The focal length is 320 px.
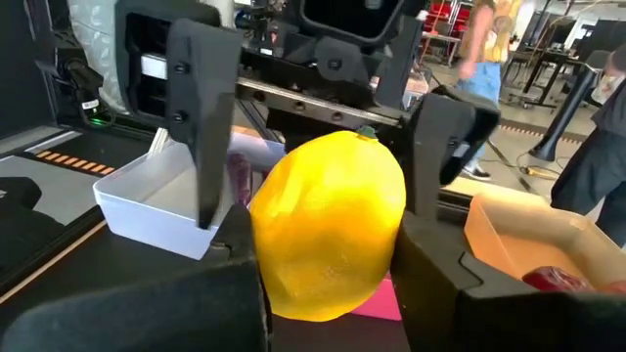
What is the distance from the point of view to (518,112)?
409.4 centimetres

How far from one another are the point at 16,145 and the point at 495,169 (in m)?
3.53

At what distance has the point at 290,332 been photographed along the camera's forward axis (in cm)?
33.3

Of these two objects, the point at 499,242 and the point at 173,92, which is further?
the point at 499,242

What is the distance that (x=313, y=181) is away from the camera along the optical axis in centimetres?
9.1

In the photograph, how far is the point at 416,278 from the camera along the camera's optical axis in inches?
3.16

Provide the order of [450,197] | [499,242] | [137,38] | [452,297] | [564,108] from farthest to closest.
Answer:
[564,108]
[450,197]
[499,242]
[137,38]
[452,297]

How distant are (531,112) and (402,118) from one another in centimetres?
495.8

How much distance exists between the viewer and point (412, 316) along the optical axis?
0.08 metres

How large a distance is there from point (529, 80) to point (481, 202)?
4828 millimetres

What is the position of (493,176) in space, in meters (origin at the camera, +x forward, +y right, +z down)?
(2.645, 1.524, 0.014)

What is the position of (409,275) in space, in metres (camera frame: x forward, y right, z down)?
(0.085, 0.026, 0.027)

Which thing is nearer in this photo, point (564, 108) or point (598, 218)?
point (598, 218)

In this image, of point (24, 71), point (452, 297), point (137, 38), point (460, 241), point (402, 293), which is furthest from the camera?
point (24, 71)

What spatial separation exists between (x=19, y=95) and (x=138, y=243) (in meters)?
2.40

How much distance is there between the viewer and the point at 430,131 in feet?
0.51

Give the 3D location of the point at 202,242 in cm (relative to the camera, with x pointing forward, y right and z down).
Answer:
(37.7, -12.9, 8.1)

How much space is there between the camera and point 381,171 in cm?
9.3

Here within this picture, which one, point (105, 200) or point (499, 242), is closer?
point (105, 200)

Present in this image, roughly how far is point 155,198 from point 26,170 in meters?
1.78

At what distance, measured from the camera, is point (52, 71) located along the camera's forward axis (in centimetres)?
57.7

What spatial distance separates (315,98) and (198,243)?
0.936 ft

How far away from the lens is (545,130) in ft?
12.15
